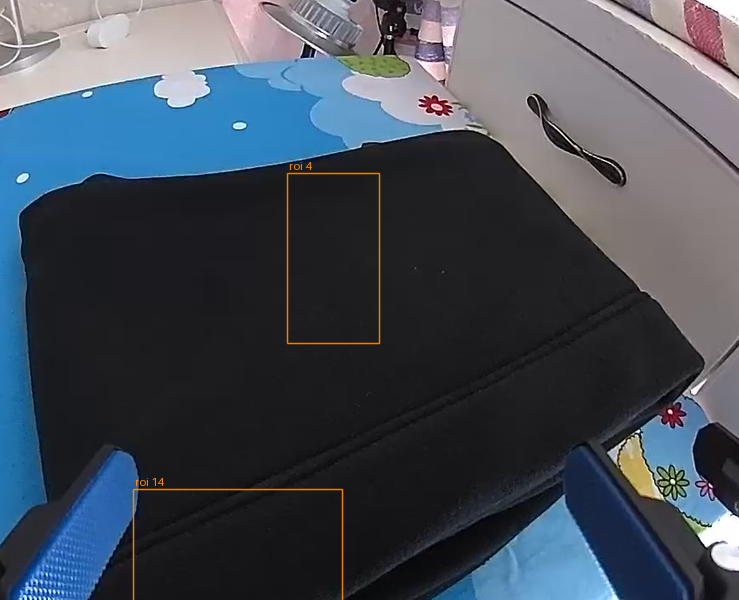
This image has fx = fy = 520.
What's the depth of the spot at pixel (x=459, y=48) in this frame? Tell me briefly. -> Looks like 49.4 cm.
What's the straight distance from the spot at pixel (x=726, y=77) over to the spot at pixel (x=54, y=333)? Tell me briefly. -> 42.6 cm
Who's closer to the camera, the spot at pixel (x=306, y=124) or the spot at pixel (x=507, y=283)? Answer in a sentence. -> It looks like the spot at pixel (x=507, y=283) is nearer.
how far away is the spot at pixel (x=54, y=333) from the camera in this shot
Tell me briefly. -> Maybe 22.6 cm.
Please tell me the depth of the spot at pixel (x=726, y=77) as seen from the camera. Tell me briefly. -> Roughly 26.2 cm from the viewpoint.
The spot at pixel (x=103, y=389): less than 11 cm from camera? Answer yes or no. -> No
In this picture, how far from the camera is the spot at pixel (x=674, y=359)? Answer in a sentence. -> The depth is 21.8 cm.
